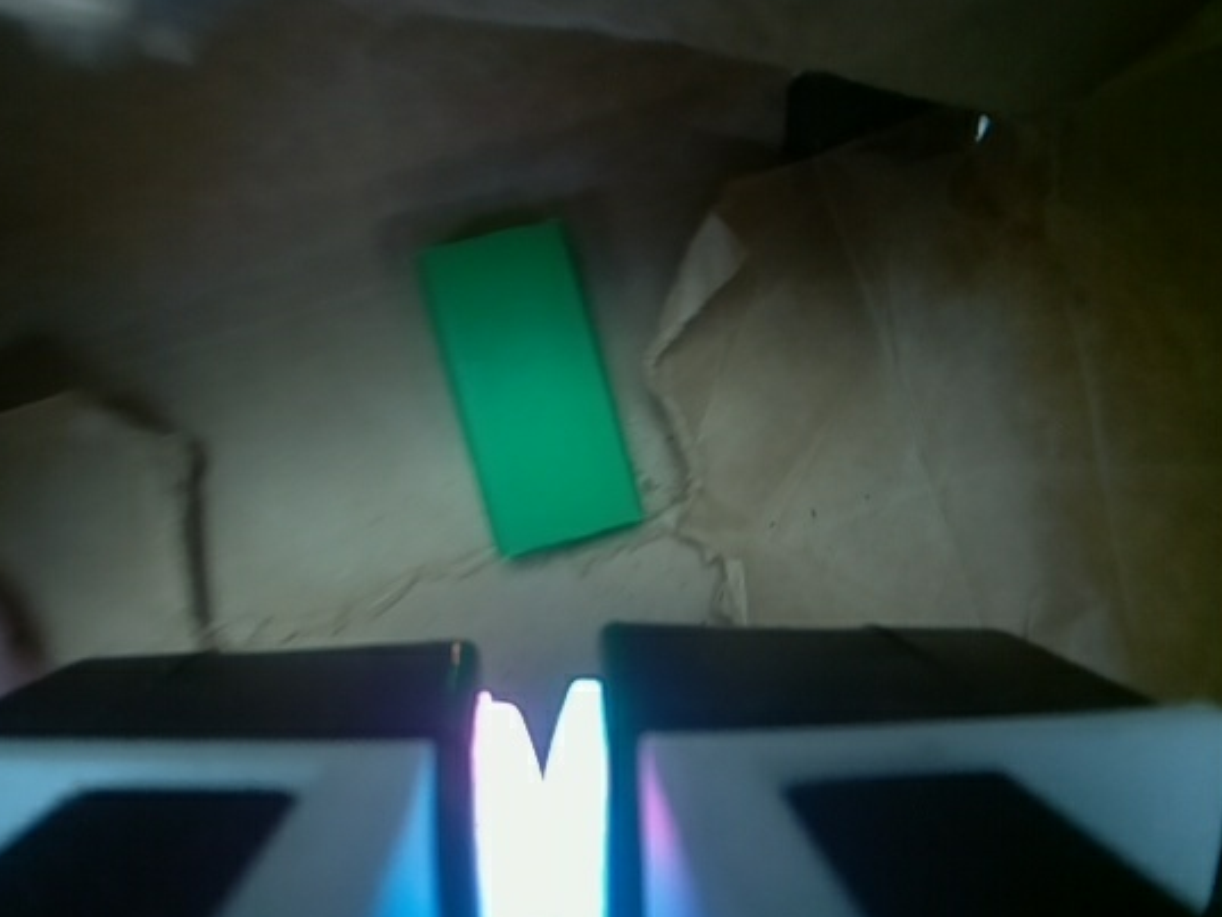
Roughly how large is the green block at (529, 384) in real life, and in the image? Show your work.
True size ≈ 6.5 cm
Edge pixels: (487, 236), (573, 538)
Size in the image = √((573 − 487)² + (538 − 236)²) = 314 px
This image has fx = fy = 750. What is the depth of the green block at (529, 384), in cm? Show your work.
Depth = focal length × true size / size in the image = 750 × 6.5 / 314 = 15.5 cm
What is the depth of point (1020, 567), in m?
0.153
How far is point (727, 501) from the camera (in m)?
0.158
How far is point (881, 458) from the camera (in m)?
0.159
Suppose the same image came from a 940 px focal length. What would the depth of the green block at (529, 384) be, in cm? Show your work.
Depth = focal length × true size / size in the image = 940 × 6.5 / 314 = 19.5 cm
